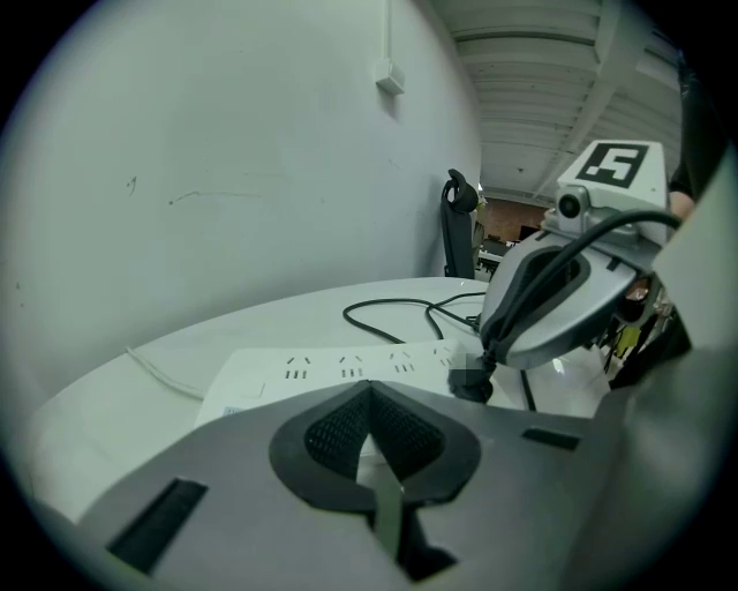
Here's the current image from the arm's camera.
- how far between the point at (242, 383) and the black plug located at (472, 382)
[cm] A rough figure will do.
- 18 centimeters
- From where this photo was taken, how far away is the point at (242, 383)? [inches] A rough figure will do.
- 4 inches
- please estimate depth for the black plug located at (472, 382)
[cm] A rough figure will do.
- 12 centimeters
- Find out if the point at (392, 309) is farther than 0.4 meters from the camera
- Nope
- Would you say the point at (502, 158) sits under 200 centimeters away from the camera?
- Nope
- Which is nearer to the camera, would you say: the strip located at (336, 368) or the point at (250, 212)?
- The strip located at (336, 368)
